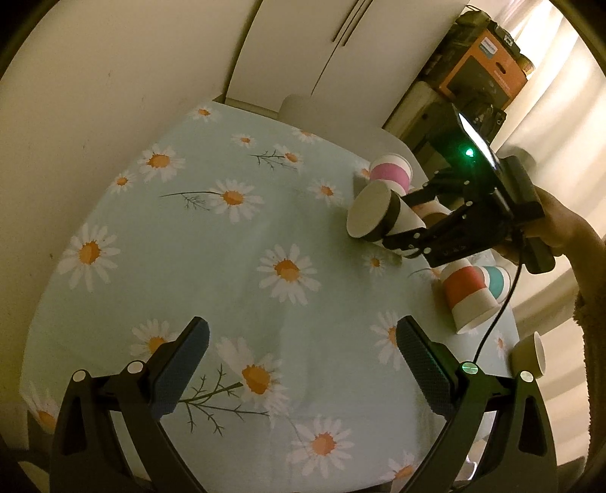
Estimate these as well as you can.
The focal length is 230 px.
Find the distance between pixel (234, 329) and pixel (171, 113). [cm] 95.7 cm
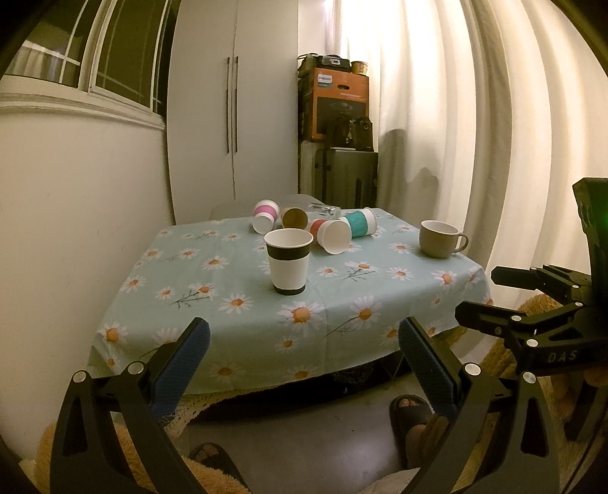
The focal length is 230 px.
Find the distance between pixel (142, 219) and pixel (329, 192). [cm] 113.7 cm
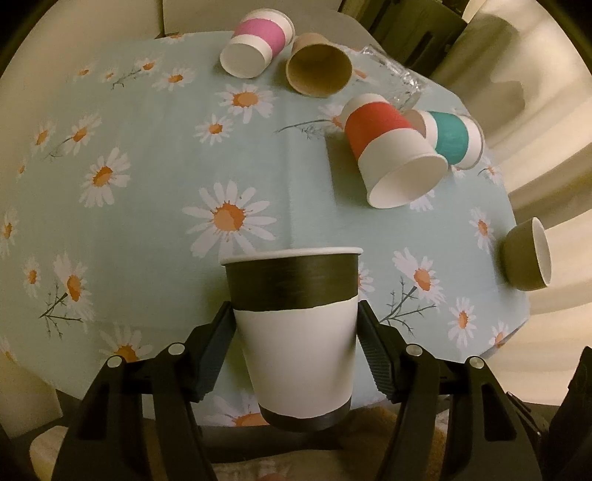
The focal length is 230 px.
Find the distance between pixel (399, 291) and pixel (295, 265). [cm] 12.9 cm
